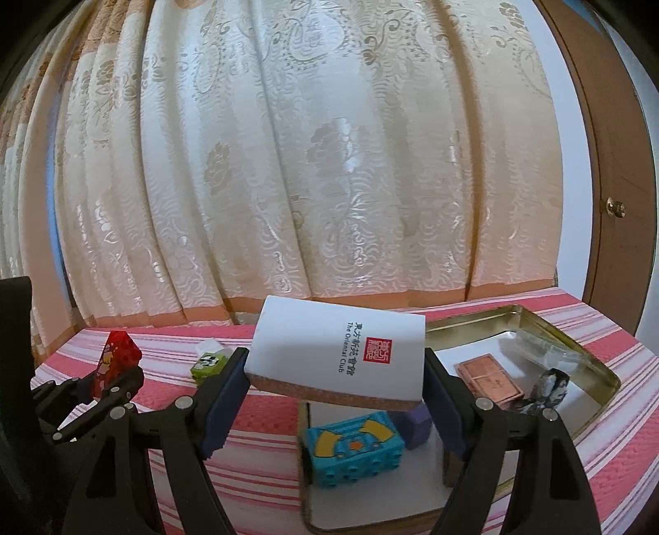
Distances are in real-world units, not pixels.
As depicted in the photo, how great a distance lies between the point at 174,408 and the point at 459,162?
41.2cm

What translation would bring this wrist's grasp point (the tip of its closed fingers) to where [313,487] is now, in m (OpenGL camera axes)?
(-0.015, -0.110, -0.009)

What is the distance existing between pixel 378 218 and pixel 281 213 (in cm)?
13.8

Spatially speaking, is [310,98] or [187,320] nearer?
[310,98]

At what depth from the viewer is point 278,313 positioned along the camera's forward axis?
112 mm

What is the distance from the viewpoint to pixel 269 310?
113 mm

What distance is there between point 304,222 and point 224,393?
1.049 ft

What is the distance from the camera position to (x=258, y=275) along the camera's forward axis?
0.391 metres

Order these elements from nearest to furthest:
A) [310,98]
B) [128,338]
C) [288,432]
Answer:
[128,338]
[288,432]
[310,98]

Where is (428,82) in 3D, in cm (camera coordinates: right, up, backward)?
(14.3, 30.1, -26.8)

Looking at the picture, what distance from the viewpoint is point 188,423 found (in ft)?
0.208

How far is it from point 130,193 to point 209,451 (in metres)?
0.442

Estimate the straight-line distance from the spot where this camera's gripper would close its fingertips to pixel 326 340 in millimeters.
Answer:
29

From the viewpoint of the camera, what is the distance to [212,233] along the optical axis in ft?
1.279

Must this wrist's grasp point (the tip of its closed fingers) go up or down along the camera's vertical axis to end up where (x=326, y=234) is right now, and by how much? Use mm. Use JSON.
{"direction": "up", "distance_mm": 109}

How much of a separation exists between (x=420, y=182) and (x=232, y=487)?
43.3 centimetres

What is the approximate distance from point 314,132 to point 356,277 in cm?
22.8

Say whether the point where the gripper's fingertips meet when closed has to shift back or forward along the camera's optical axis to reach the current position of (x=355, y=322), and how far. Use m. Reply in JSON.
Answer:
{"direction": "back", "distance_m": 0.022}

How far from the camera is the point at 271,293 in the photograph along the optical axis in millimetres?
398

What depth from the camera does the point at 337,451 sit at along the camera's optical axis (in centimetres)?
14.3

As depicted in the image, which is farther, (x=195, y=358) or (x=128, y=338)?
(x=195, y=358)

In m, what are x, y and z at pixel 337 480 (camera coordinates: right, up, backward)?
(0.003, -0.136, -0.135)

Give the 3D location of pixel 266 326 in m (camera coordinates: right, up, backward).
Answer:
(-0.029, -0.019, -0.108)

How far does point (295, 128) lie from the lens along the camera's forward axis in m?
0.317

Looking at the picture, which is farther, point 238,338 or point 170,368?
point 238,338

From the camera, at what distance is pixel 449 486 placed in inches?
4.76

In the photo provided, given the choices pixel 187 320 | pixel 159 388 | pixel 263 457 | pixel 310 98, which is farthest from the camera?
pixel 187 320
